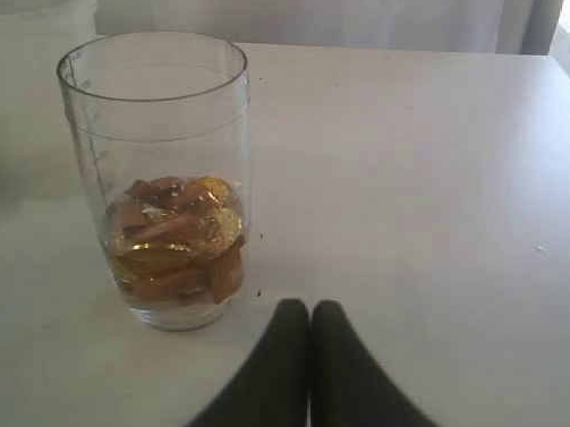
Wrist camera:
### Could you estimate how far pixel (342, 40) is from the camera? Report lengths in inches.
Pixel (342, 40) sits about 30.7 inches away.

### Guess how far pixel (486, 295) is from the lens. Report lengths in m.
The camera is 0.364 metres from pixel (486, 295).

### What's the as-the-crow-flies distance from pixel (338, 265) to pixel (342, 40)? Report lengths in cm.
I get 48.3 centimetres.

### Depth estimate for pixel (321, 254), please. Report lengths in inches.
Estimated at 15.6 inches.

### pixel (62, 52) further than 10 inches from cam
yes

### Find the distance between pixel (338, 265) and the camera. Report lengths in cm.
Depth: 38.7 centimetres.

